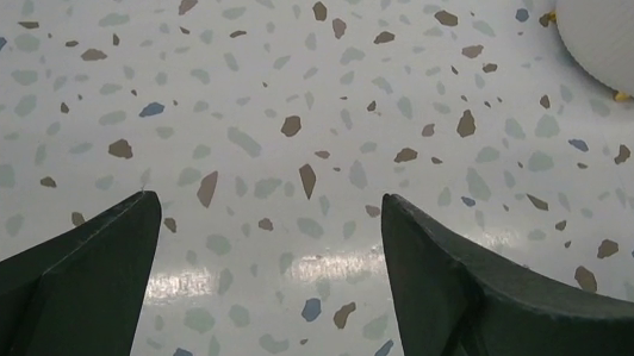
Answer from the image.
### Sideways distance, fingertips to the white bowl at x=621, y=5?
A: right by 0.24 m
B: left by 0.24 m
A: right by 0.24 m

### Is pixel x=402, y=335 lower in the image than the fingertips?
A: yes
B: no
A: yes

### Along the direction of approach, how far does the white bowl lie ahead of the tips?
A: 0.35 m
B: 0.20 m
B: 0.20 m

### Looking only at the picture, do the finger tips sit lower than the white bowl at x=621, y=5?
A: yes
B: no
A: yes

